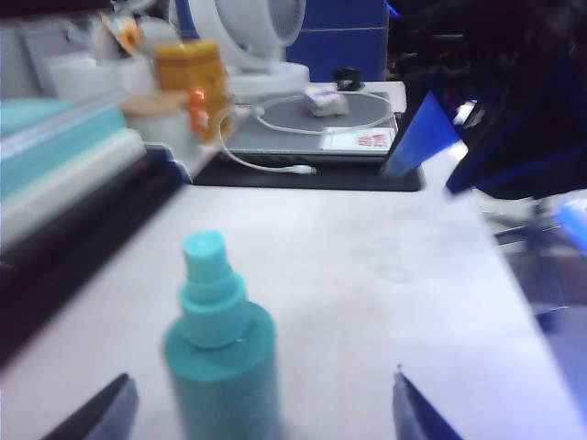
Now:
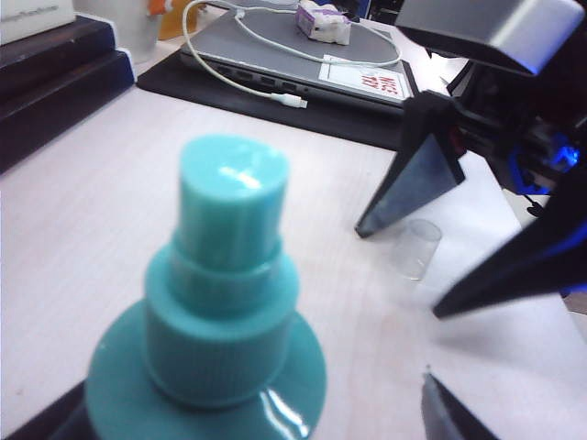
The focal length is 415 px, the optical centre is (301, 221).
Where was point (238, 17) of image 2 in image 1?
[259, 116]
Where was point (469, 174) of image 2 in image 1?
[449, 197]
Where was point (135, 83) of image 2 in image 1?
[189, 182]
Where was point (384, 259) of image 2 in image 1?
[371, 270]
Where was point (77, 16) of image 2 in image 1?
[145, 146]
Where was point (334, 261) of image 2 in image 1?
[333, 277]
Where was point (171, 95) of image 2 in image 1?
[215, 185]
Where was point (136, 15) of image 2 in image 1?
[183, 135]
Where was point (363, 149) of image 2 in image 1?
[361, 195]
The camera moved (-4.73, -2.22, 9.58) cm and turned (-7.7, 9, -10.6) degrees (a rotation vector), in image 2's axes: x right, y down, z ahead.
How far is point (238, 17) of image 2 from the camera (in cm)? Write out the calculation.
Same point in image 1: (259, 116)
Lens distortion: small
With the camera's turn undone = (259, 116) rotated by (7.7, -9, 10.6) degrees = (215, 38)
Disparity in x = 215 - 238 = -23 px
Pixels from centre = 215 - 301 = -86 px
Depth = (focal length * move right - pixels from centre * move ahead) / disparity = (415 * (-4.73) - (-86) * 9.58) / (-23) = (-1962.95 - (-823.88)) / (-23) = -1139.07 / (-23) = 49.5 cm
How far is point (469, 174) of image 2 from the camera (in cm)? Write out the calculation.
Same point in image 1: (449, 197)
Lens distortion: small
With the camera's turn undone = (449, 197) rotated by (7.7, -9, 10.6) degrees = (387, 164)
Disparity in x = 387 - 469 = -82 px
Pixels from centre = 387 - 301 = 86 px
Depth = (focal length * move right - pixels from centre * move ahead) / disparity = (415 * (-4.73) - 86 * 9.58) / (-82) = (-1962.95 - 823.88) / (-82) = -2786.83 / (-82) = 34.0 cm
